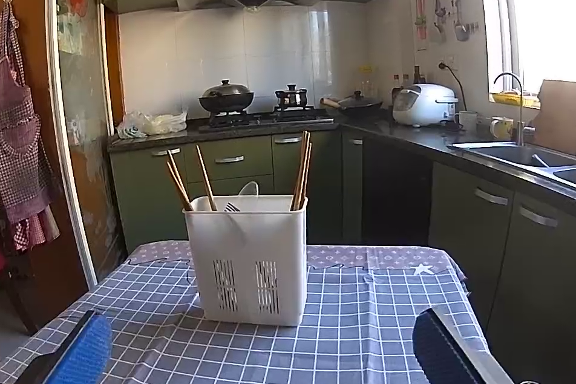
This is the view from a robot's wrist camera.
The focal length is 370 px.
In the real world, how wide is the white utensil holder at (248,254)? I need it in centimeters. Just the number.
13.9
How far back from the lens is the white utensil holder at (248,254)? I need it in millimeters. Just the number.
435
